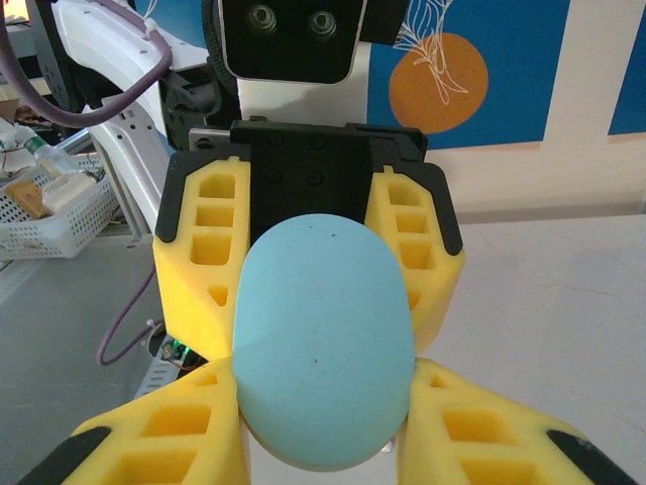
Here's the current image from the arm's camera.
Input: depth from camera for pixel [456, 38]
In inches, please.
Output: 24.3 inches
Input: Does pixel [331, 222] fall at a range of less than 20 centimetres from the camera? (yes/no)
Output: Yes
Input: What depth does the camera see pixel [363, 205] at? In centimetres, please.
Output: 14.9 centimetres
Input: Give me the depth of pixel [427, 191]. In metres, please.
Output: 0.133 metres
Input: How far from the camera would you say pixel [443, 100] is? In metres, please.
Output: 0.669 metres
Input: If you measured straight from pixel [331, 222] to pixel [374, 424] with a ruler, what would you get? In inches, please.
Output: 1.8 inches
